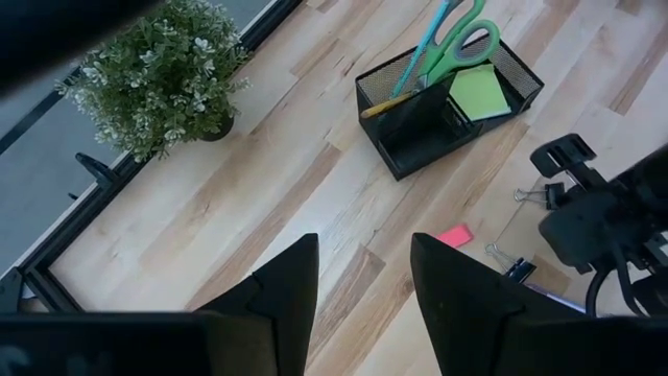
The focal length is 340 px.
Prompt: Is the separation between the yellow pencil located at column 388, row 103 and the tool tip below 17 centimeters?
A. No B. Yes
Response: A.

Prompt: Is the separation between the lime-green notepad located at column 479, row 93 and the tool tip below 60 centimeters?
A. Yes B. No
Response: A.

